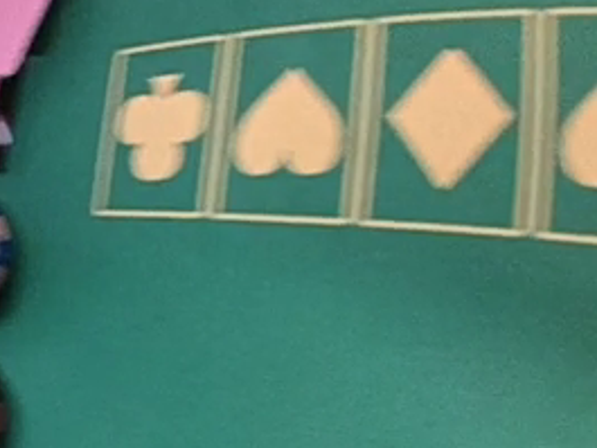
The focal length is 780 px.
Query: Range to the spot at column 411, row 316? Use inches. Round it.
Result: The spot at column 411, row 316 appears at a camera distance of 7 in.
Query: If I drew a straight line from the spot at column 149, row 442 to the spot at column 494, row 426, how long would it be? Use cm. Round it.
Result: Measured in 3D, the distance from the spot at column 149, row 442 to the spot at column 494, row 426 is 10 cm.
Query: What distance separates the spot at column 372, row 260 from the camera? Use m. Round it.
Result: The spot at column 372, row 260 lies at roughly 0.19 m from the camera.
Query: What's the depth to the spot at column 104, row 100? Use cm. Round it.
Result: The spot at column 104, row 100 is at a depth of 25 cm.
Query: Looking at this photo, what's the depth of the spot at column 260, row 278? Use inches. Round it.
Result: The spot at column 260, row 278 has a depth from the camera of 8 in.
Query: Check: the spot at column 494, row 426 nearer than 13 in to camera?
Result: Yes
